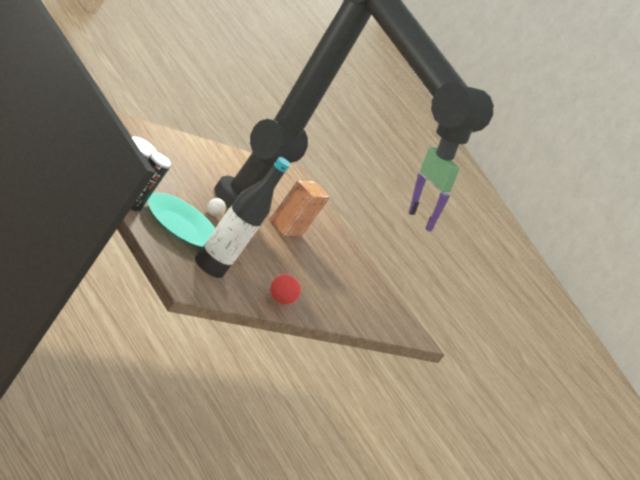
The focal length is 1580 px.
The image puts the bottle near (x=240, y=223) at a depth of 3.39 m.
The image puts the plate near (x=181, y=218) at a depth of 3.58 m.
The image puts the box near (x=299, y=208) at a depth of 3.85 m.
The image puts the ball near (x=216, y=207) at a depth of 3.68 m.
